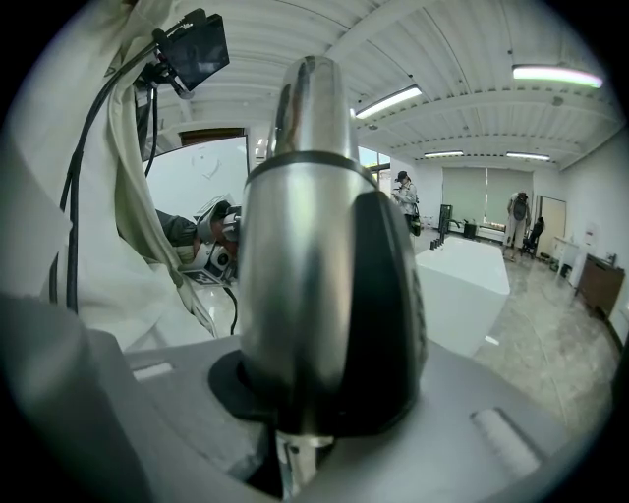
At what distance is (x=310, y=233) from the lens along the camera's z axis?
5.3 centimetres
